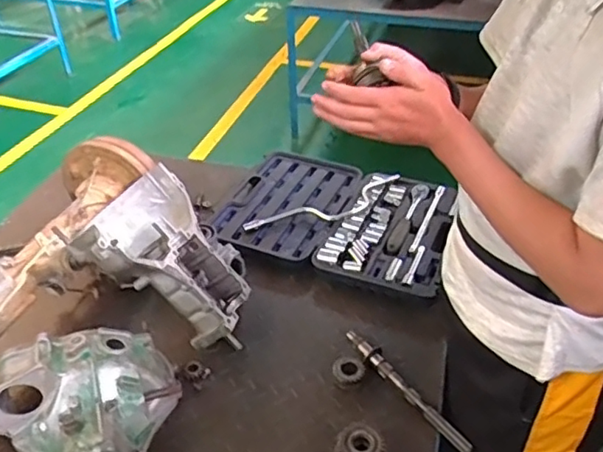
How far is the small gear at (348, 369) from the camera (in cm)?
105.2
